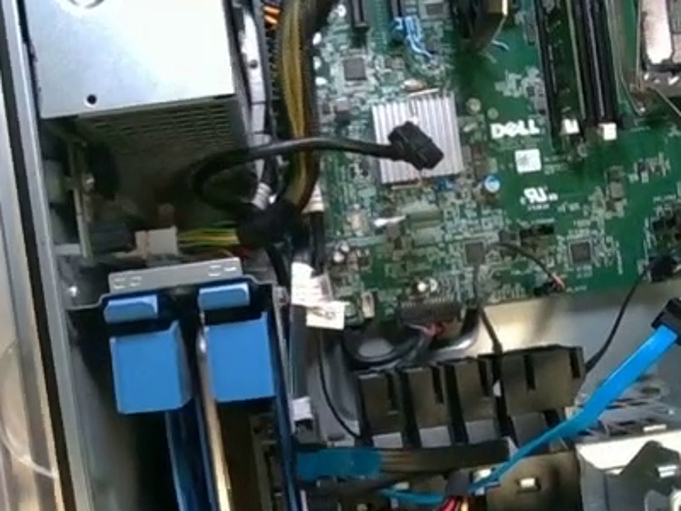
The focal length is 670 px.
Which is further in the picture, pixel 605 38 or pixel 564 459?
pixel 605 38

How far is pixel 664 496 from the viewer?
0.236 m

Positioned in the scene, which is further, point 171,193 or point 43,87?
point 171,193

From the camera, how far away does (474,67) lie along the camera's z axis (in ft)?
1.244

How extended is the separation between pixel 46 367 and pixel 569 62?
28.9 cm

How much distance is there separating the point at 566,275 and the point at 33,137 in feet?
0.920

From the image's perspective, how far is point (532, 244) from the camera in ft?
1.228

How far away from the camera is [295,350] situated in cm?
29.4

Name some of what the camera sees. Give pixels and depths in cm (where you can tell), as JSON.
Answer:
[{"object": "blue data cable", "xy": [605, 399]}, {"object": "disk", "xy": [225, 447], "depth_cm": 22.5}]

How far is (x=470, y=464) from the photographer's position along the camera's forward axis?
0.699ft

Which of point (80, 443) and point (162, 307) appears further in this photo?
point (162, 307)

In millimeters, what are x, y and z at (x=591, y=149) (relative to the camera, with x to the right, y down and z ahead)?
(138, -58, 381)

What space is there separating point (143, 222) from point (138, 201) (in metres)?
0.011

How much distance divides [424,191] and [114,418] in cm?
20.4

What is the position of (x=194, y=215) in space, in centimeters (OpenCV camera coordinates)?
(-7.9, -2.1, 36.5)

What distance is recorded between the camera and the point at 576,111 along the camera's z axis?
0.363 meters

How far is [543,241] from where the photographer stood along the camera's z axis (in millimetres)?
375

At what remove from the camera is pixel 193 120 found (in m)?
0.237
